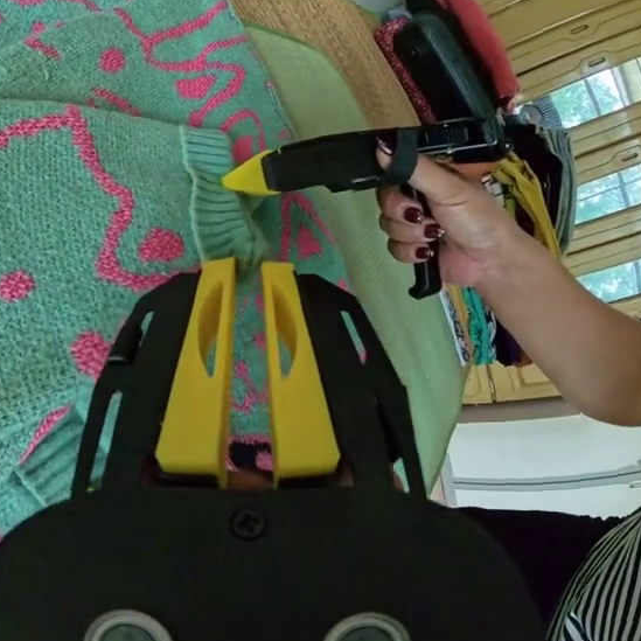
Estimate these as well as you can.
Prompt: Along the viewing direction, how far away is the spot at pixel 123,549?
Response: 4.1 centimetres from the camera.

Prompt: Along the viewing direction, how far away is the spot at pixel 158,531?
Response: 4.5 centimetres from the camera.

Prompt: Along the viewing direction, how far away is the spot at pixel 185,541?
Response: 4.6 centimetres from the camera.

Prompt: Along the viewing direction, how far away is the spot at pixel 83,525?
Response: 4.2 centimetres from the camera.

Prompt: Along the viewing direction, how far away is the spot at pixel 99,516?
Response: 4.4 centimetres from the camera.

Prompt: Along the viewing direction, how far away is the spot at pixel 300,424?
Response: 7.4 centimetres from the camera.

